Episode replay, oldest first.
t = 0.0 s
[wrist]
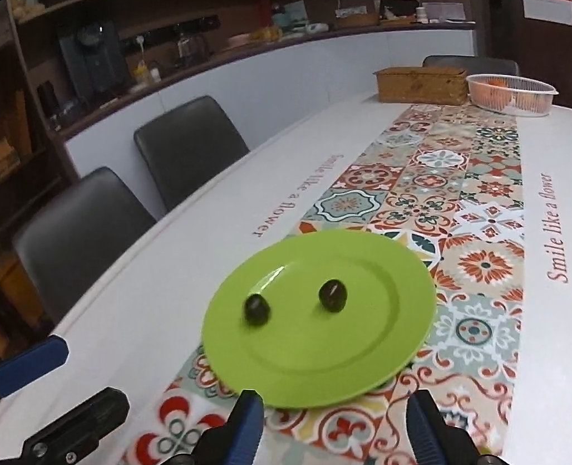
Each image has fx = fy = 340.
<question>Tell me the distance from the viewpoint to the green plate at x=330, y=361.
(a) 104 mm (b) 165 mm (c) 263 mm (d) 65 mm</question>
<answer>c</answer>
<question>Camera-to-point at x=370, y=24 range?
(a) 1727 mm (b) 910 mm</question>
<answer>a</answer>
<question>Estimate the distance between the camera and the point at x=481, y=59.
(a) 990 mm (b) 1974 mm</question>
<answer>a</answer>
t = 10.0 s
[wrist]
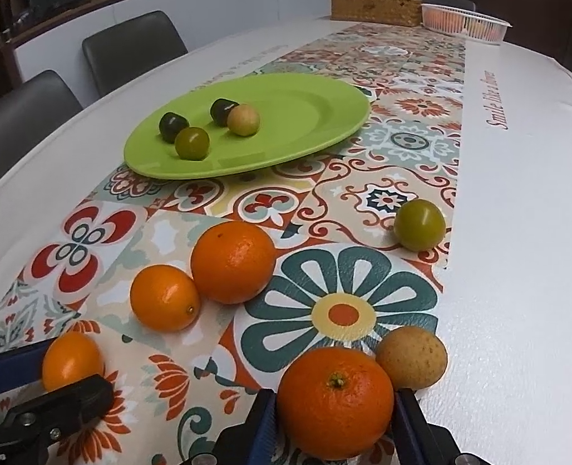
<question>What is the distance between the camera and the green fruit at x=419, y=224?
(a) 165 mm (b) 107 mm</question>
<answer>a</answer>
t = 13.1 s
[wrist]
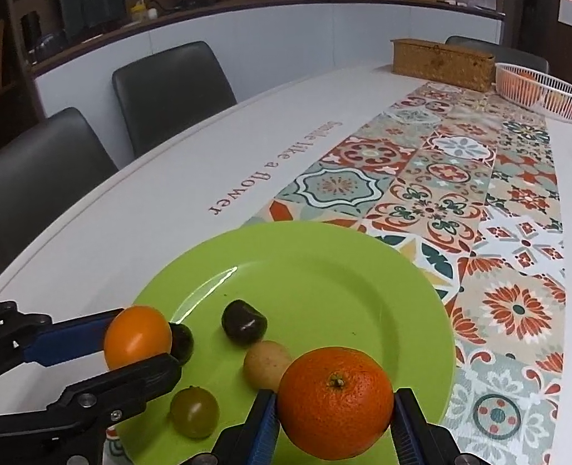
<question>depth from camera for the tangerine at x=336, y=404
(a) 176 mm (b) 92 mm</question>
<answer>b</answer>
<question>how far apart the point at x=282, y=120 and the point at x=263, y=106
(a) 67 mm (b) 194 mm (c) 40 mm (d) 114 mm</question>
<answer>d</answer>
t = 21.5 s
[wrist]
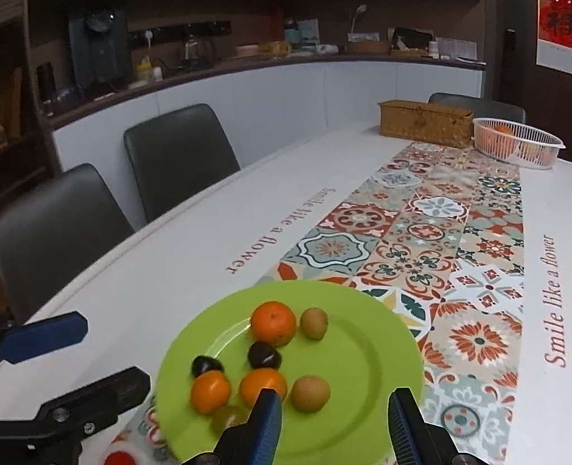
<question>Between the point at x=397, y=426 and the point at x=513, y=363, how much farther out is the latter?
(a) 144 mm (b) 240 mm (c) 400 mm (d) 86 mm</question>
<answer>a</answer>
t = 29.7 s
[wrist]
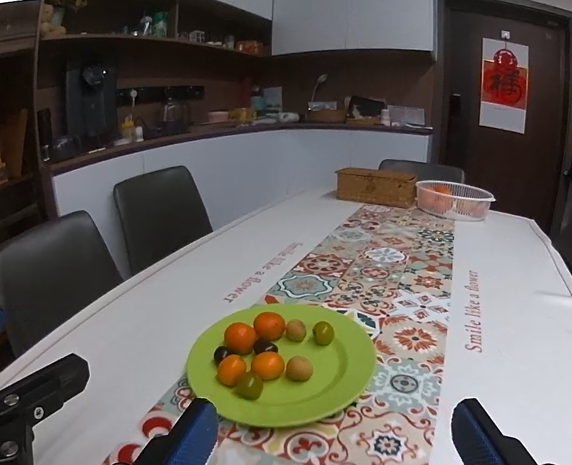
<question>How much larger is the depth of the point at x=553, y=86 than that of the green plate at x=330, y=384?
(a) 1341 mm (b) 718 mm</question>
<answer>a</answer>
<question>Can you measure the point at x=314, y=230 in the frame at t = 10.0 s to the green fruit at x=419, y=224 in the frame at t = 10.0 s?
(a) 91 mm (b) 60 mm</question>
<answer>b</answer>
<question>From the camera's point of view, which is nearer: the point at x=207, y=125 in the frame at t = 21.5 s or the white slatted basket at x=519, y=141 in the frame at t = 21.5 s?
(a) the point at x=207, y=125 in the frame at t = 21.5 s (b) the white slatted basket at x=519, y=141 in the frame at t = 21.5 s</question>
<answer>b</answer>
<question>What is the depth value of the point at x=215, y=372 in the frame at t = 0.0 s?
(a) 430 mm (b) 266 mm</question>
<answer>b</answer>
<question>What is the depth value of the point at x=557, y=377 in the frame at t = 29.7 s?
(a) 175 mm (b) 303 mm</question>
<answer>b</answer>
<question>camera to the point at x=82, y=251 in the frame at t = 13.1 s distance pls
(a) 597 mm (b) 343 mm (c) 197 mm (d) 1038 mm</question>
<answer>b</answer>
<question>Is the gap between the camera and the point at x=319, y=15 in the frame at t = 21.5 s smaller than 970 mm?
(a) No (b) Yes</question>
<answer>a</answer>
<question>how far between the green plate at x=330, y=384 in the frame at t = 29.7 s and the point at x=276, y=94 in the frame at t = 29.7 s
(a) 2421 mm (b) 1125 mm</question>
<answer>a</answer>
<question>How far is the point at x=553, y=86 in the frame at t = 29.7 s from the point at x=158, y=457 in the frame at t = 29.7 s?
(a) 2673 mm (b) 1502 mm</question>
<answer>a</answer>
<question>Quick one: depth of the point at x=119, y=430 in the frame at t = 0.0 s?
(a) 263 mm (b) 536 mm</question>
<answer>a</answer>
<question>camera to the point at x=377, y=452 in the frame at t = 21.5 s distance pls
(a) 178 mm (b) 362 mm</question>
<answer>a</answer>
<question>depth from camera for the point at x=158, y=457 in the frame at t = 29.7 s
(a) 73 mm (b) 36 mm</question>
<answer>a</answer>
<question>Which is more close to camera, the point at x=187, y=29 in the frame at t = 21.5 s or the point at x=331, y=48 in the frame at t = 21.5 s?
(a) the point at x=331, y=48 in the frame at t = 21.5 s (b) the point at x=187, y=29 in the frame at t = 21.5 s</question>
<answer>b</answer>
